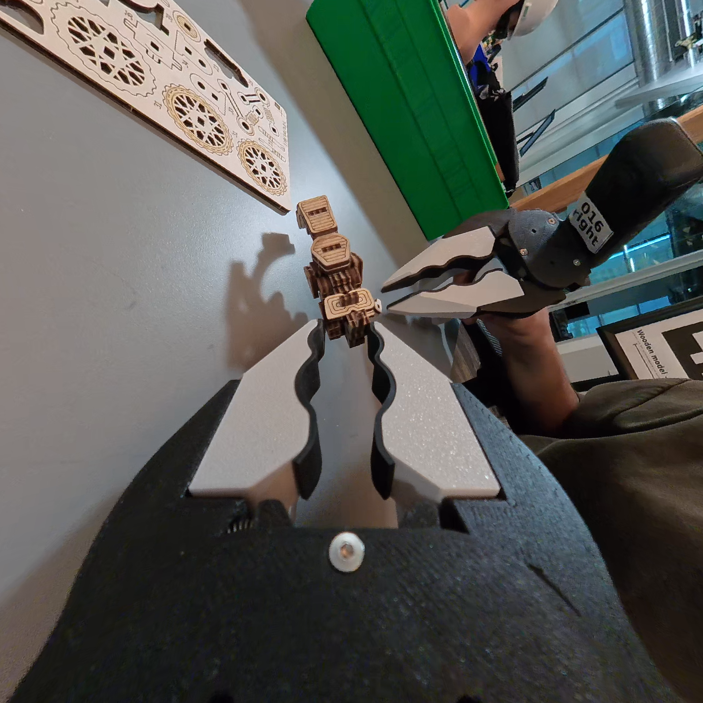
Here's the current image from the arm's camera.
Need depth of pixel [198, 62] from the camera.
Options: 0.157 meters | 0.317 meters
0.157 meters
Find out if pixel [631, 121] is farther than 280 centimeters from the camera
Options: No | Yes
Yes
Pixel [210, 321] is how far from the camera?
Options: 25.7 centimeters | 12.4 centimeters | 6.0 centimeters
12.4 centimeters
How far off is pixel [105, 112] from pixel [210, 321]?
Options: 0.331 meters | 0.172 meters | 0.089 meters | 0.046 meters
0.089 meters
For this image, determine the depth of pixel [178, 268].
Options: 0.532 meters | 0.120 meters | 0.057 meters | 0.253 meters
0.120 meters
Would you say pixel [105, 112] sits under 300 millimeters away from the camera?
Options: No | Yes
Yes
